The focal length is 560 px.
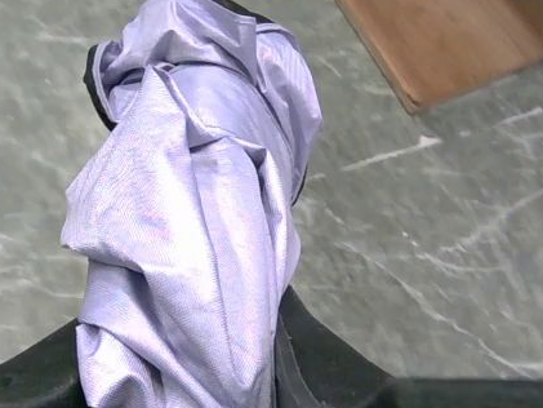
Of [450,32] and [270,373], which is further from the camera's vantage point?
[450,32]

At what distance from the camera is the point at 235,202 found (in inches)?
4.01

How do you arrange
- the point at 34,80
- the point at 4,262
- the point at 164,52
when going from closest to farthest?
the point at 164,52, the point at 4,262, the point at 34,80

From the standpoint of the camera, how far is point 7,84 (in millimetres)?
457

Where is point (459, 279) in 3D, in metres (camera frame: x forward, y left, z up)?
(0.465, -0.151, -0.061)

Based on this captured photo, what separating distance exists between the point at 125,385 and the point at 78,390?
13 mm

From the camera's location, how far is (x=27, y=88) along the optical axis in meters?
0.459

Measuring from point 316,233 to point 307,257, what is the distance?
0.073ft

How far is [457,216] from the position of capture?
0.484m

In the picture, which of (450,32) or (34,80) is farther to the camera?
(450,32)

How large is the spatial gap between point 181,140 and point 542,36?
555 millimetres

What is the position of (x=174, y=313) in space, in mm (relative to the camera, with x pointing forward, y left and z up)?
(82, 14, -16)

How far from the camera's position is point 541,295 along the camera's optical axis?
1.548 ft

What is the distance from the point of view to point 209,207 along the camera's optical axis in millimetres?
99

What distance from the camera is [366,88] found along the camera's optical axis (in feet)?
1.690

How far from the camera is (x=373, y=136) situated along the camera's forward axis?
0.499 meters

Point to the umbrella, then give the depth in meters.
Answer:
(197, 224), 0.088 meters

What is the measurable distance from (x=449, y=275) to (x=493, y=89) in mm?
191
